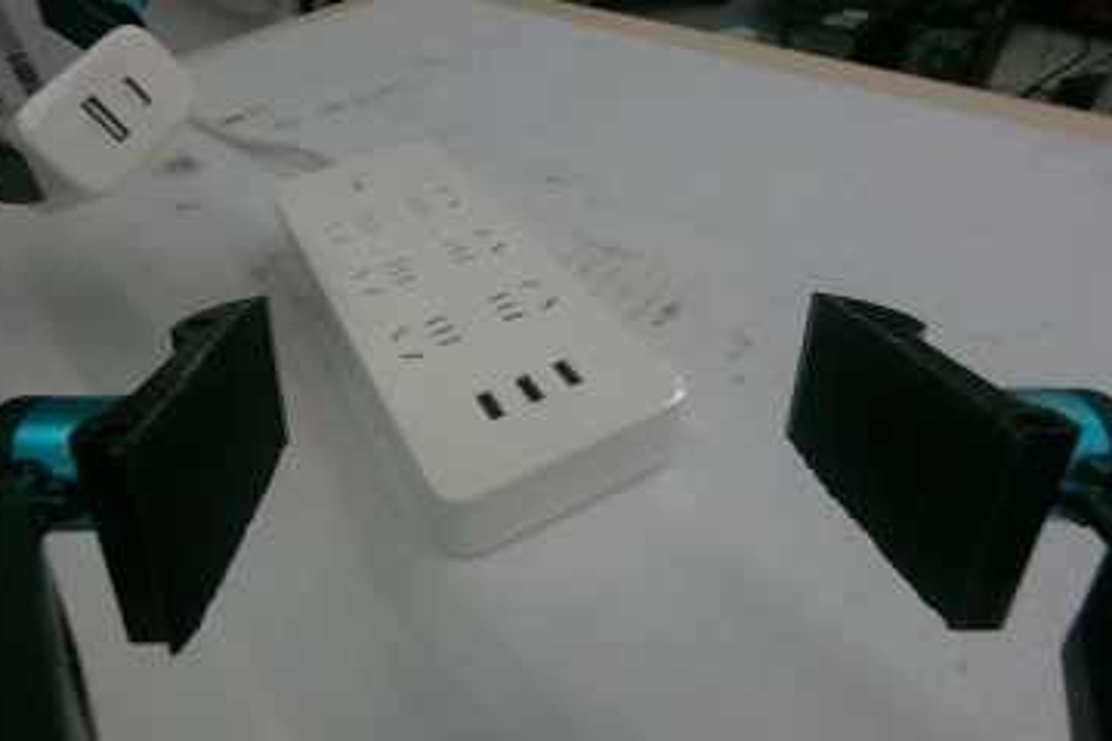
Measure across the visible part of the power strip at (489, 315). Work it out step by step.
Physical size ≈ 8.6 cm
Opposite edges: (365, 376), (571, 277)
Size in the image = √((571 - 365)² + (376 - 277)²) = 229 px
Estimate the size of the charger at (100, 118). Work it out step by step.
Physical size ≈ 4.8 cm
Opposite edges: (35, 173), (174, 58)
Size in the image = √((174 - 35)² + (173 - 58)²) = 180 px
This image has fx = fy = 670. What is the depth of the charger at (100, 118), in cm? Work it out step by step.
Distance = focal length × physical size / size in the image = 670 × 4.8 / 180 = 17.9 cm
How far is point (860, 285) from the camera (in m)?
0.284
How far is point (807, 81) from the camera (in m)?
0.438
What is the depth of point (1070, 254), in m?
0.289
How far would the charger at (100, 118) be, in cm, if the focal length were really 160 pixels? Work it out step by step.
Distance = focal length × physical size / size in the image = 160 × 4.8 / 180 = 4.3 cm
